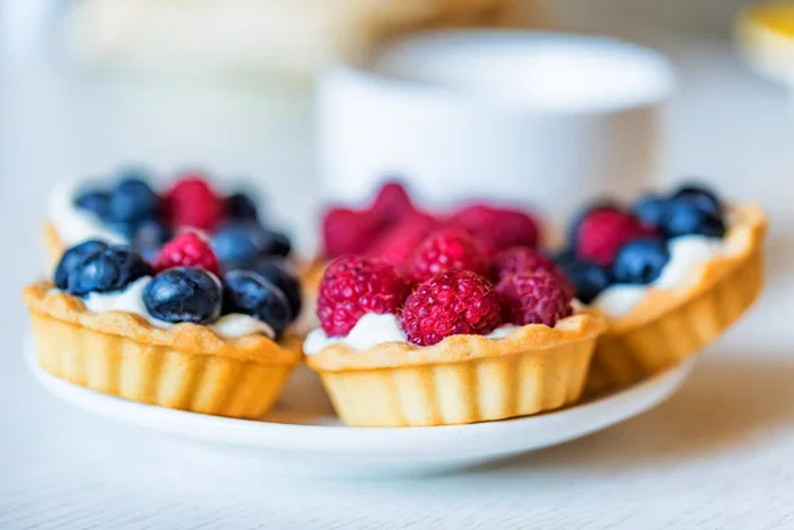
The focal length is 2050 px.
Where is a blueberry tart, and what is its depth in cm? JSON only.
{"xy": [166, 326], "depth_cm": 47.6}
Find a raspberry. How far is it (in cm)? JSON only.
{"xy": [450, 308], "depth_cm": 46.5}
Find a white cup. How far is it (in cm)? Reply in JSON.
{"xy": [494, 118], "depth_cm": 62.6}
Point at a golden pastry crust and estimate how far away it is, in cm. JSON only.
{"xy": [461, 347], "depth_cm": 46.1}
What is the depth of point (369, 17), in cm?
85.3
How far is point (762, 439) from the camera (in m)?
0.511
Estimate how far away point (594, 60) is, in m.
0.711
